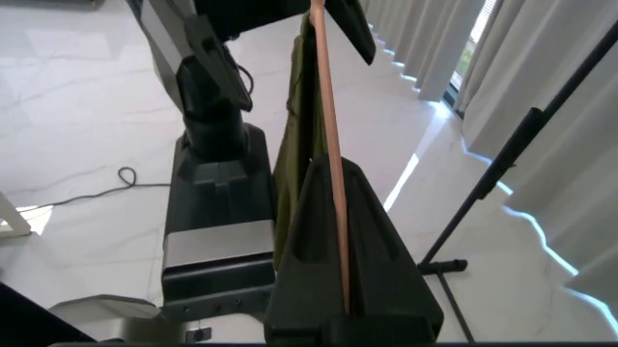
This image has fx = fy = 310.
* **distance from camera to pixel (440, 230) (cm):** 134.8
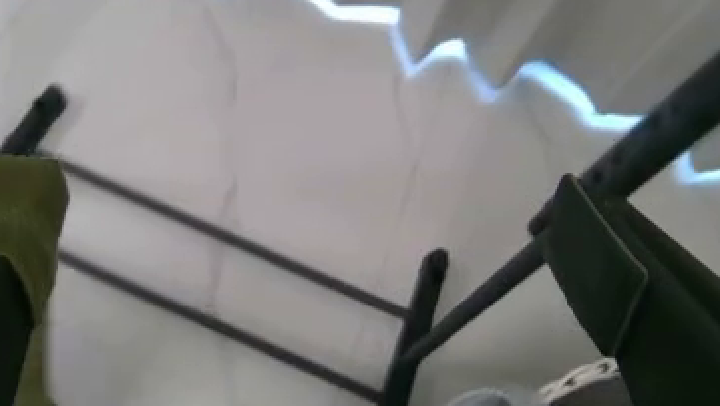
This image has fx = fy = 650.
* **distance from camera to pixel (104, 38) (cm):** 115.8
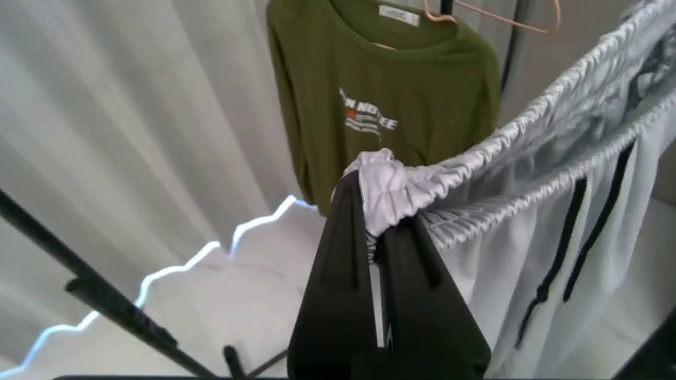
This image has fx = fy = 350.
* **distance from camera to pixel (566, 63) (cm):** 136.8
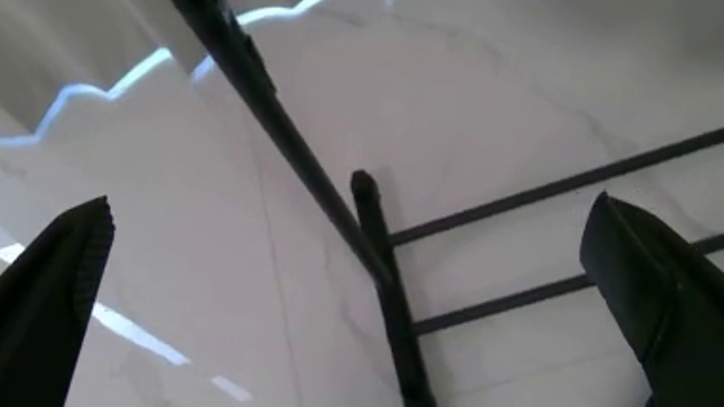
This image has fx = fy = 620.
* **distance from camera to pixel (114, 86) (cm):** 127.3
